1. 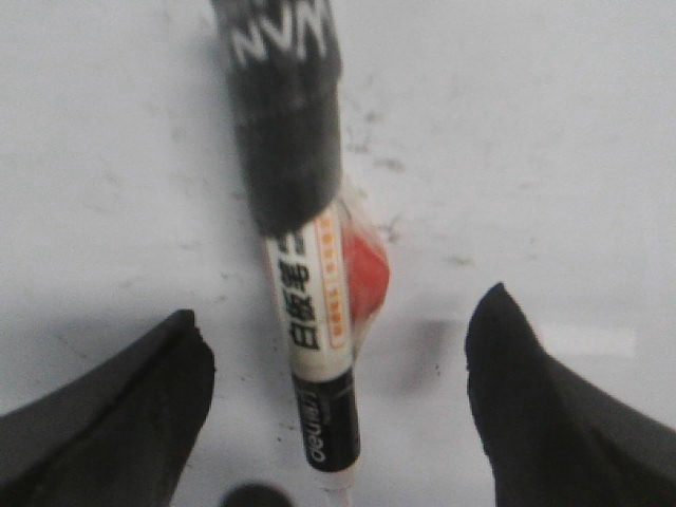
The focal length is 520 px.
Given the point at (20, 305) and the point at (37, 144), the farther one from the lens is the point at (20, 305).
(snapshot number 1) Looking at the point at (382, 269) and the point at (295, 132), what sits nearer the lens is the point at (295, 132).
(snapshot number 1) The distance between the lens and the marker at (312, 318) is 11.1 centimeters.
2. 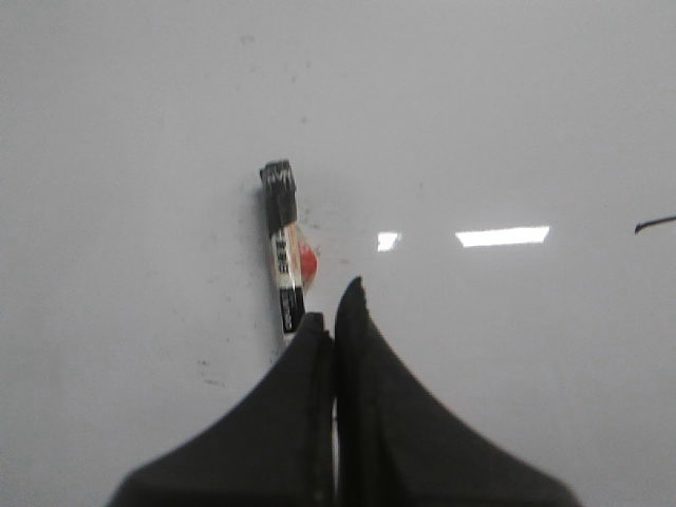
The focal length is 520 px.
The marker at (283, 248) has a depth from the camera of 31.2 centimeters.
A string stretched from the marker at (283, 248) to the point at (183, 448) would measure 24.9 centimeters.
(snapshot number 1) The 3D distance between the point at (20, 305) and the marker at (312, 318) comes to 9.2 centimeters.
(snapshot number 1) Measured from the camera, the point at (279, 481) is 17.5 centimeters away.
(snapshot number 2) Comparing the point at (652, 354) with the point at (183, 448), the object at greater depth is the point at (652, 354).
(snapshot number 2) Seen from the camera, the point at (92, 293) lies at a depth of 33.7 centimeters.
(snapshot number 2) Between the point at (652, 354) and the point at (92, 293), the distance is 35.7 centimeters.
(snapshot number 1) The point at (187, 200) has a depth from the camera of 13.1 centimeters.
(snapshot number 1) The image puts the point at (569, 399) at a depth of 8.0 centimeters.
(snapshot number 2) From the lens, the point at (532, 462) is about 32.4 centimeters away.
